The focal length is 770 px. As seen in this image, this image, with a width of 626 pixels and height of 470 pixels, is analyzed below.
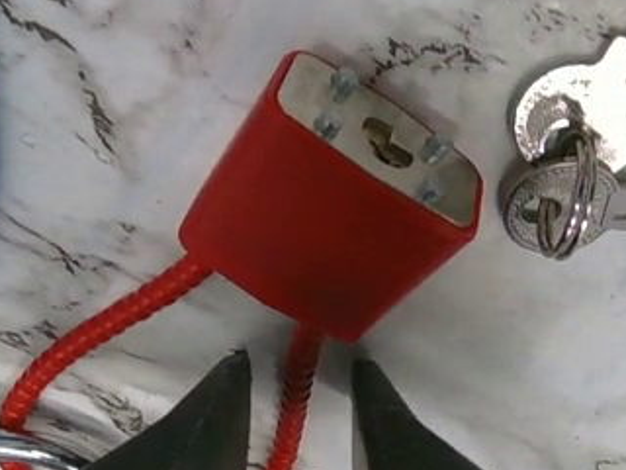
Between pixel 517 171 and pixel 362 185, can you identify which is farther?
pixel 517 171

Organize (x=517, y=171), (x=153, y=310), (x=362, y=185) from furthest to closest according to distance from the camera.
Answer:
1. (x=153, y=310)
2. (x=517, y=171)
3. (x=362, y=185)

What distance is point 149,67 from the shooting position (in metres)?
0.12

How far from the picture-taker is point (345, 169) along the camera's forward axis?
0.323 feet

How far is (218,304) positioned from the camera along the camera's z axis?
14.2 cm

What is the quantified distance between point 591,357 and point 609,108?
52 mm

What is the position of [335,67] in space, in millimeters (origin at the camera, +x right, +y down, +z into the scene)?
(3, -23, 110)

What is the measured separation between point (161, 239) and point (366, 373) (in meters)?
0.04

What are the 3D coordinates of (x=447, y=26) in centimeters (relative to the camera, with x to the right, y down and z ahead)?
(1.9, -2.9, 10.8)

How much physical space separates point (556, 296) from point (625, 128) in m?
0.03

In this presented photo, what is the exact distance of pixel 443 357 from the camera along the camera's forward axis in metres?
0.14

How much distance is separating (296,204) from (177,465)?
0.04 metres

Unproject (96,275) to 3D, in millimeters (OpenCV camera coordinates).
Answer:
(-39, 7, 140)

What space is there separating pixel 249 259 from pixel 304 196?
1.4 centimetres

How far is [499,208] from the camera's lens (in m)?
0.12

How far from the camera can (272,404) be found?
0.516 ft

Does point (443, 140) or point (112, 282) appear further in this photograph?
point (112, 282)

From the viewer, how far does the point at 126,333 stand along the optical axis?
0.489 ft

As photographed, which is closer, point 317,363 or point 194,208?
point 194,208

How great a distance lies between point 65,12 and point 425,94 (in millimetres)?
53

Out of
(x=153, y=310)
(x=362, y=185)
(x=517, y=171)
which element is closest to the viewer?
(x=362, y=185)

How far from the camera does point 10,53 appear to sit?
0.381 ft

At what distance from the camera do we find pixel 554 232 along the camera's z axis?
0.390 feet
